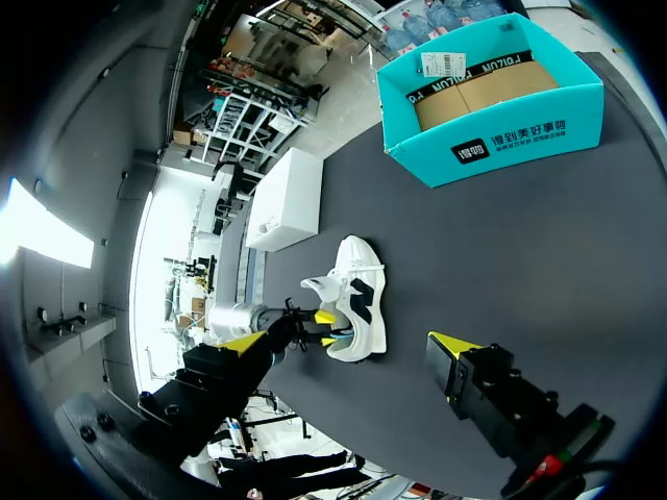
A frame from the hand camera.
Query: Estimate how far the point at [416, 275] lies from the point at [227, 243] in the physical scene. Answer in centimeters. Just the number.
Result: 218.2
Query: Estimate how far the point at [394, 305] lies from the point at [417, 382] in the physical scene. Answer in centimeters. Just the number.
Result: 17.5
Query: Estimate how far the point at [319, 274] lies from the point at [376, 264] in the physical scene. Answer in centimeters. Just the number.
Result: 25.5
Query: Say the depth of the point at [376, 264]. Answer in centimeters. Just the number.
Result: 48.4
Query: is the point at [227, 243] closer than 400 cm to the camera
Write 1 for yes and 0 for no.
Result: 1
